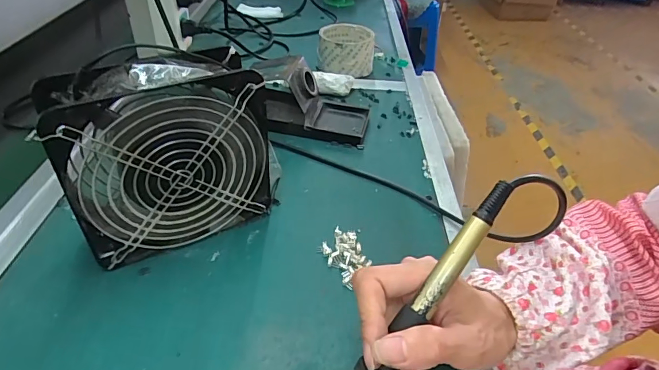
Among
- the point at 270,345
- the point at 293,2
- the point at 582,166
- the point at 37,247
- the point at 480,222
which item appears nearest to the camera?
the point at 480,222

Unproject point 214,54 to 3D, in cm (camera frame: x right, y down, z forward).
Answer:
(-9.2, -10.5, 33.1)

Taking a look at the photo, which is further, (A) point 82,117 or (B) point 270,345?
(B) point 270,345

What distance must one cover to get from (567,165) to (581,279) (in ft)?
5.82

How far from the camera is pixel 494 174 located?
1.73 metres

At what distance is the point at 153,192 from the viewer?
0.32m

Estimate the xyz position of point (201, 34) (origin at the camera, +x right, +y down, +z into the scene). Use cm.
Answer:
(-17.4, -20.5, 56.1)

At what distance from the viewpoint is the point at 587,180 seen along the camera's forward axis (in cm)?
178.4

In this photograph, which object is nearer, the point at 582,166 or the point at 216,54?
the point at 216,54

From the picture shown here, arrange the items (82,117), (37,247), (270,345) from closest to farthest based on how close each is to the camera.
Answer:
(82,117) → (270,345) → (37,247)

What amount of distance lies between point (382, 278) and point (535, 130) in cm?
213.2

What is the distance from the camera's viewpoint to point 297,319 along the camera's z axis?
319mm

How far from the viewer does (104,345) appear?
29.7cm

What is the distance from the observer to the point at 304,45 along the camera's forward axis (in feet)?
2.41

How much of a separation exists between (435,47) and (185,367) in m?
2.14

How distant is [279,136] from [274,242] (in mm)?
167

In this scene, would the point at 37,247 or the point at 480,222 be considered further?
the point at 37,247

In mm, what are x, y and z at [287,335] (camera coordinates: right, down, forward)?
(-31, 110, 308)

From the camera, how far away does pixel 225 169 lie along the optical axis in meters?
0.34

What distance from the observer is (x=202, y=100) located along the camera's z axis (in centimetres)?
29.1

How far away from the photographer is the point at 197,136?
0.31 m

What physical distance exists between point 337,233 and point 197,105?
165 mm

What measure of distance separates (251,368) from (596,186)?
192.3cm
